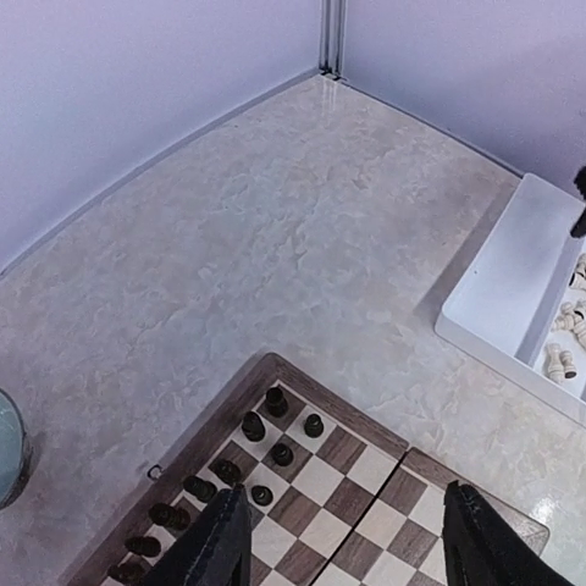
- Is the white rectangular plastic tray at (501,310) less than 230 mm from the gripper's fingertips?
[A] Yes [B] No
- B
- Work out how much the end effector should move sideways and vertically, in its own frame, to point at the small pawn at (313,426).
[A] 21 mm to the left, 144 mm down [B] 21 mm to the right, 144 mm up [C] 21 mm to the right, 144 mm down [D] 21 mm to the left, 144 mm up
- A
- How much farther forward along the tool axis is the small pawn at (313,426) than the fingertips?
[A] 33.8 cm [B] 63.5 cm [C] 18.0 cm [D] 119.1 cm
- C
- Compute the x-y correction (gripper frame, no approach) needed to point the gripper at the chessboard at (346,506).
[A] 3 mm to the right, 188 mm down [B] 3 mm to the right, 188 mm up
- A
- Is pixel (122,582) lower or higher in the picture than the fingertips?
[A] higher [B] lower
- B
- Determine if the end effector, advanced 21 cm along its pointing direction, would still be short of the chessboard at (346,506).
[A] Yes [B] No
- B
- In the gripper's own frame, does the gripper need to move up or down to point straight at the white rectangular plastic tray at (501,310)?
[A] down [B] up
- A
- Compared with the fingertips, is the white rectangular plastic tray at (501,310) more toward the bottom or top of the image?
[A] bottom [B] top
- B
